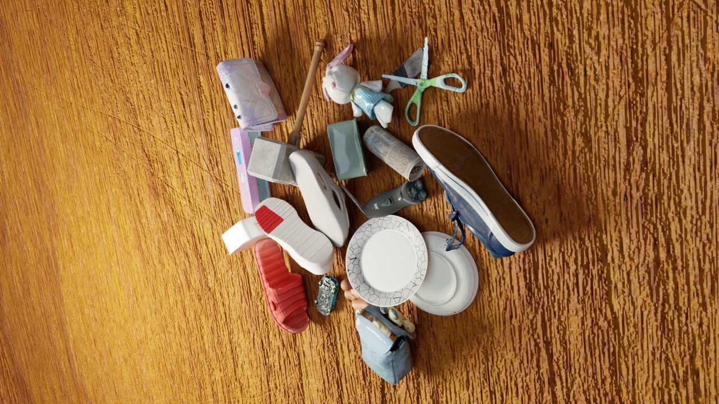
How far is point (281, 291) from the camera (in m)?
1.212
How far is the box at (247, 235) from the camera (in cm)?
127.2
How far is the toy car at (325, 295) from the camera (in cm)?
122.1
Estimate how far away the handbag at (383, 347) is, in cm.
109.9
